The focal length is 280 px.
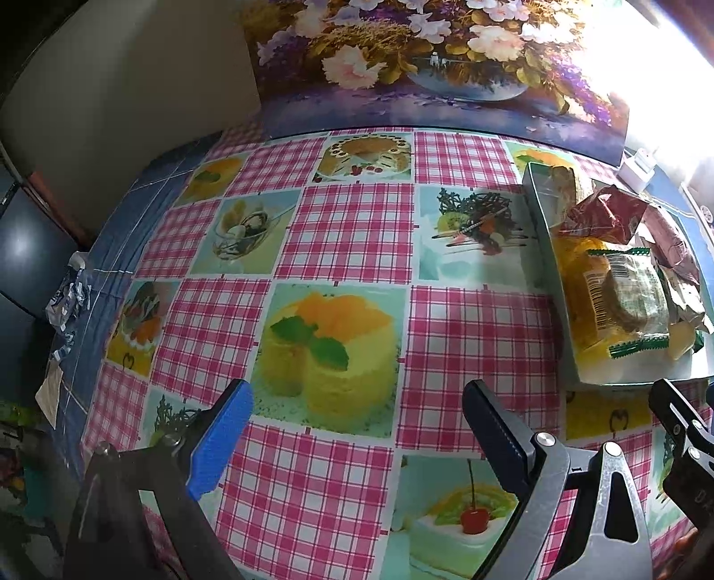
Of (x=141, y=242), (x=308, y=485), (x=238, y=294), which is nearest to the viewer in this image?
(x=308, y=485)

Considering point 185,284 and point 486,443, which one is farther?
point 185,284

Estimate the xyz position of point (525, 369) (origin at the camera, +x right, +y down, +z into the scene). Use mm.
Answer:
(123, 46, 169)

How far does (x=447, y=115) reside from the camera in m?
0.30

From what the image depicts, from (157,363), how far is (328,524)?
0.22 m

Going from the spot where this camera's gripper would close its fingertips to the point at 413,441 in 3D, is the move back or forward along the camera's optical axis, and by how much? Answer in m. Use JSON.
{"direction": "forward", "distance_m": 0.033}

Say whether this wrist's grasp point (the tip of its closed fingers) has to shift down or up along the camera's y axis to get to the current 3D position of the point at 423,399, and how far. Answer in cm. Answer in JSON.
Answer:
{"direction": "down", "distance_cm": 2.8}

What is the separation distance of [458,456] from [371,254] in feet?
0.57

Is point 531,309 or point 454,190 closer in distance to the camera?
point 531,309

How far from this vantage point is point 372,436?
169 millimetres

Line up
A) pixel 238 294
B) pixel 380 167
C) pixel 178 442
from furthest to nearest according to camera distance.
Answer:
1. pixel 380 167
2. pixel 238 294
3. pixel 178 442

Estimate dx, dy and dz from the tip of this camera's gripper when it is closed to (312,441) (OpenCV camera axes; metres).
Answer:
(-0.030, 0.059, 0.043)

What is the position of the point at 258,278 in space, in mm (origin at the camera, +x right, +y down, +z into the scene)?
(-92, -27, 245)

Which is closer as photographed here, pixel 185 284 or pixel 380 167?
pixel 185 284

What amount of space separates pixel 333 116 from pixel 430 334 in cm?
34.3

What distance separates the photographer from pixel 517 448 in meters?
0.06

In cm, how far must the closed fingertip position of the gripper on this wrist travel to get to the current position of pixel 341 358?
6.8

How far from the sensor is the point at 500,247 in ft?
0.71

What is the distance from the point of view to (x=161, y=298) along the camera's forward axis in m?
0.26

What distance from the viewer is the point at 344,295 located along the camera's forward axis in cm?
22.0

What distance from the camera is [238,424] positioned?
0.09 meters

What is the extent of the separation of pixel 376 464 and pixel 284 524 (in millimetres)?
83

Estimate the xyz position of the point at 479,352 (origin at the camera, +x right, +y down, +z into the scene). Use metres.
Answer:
(0.089, 0.033, 0.181)

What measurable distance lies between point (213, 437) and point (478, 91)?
432 millimetres

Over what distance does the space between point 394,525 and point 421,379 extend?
0.11 metres

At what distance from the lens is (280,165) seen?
32.7cm

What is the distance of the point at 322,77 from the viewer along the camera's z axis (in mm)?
284
